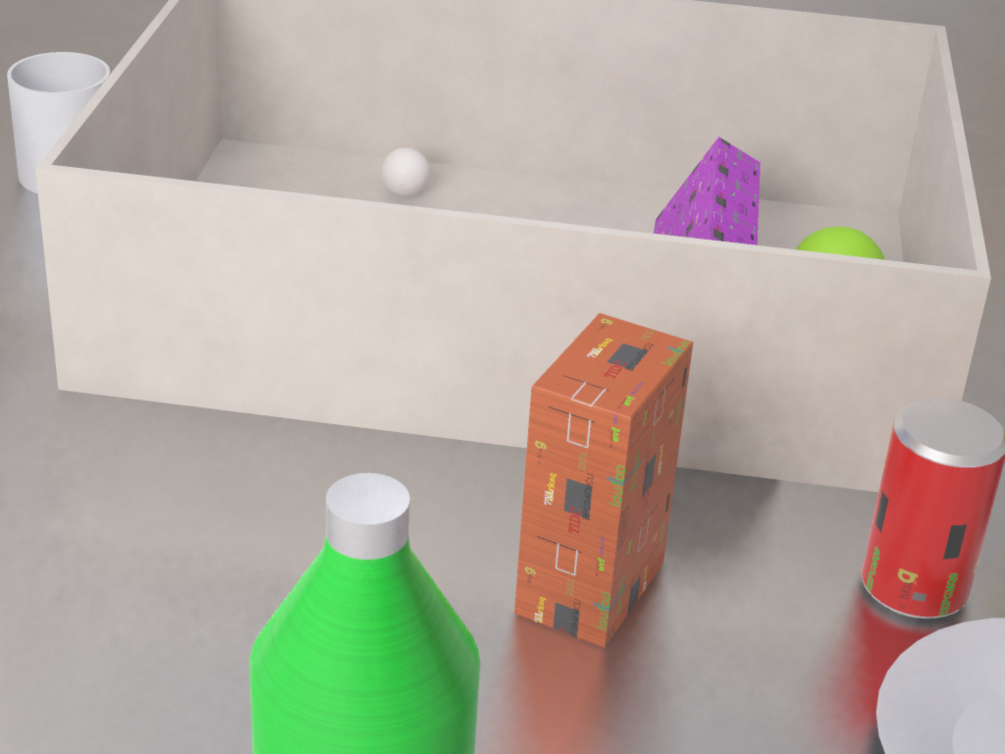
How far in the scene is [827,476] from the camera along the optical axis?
3.842 ft

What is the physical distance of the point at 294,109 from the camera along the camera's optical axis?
1516 mm

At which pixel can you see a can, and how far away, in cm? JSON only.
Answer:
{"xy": [933, 507], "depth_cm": 101.8}

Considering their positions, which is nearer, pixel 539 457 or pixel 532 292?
pixel 539 457

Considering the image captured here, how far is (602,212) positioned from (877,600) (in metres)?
0.500

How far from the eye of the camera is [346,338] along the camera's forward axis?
1163mm

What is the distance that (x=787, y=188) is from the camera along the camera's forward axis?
1.493 m

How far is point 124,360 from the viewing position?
119.8cm

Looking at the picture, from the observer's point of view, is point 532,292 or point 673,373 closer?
point 673,373

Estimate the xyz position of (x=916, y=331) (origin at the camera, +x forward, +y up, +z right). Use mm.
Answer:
(1102, 28, 258)

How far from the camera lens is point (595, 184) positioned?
1509 mm

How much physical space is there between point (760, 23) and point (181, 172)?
48.1 centimetres

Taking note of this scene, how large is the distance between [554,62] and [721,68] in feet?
0.451

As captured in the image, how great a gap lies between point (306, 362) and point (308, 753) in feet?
1.814

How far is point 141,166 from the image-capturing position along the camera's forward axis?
1322 millimetres

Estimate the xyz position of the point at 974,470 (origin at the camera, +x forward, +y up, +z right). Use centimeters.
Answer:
(100.2, -5.3, 26.7)

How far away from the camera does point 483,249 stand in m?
1.112

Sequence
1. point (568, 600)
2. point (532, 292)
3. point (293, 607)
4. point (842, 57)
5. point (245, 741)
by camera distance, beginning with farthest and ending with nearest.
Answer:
1. point (842, 57)
2. point (532, 292)
3. point (568, 600)
4. point (245, 741)
5. point (293, 607)
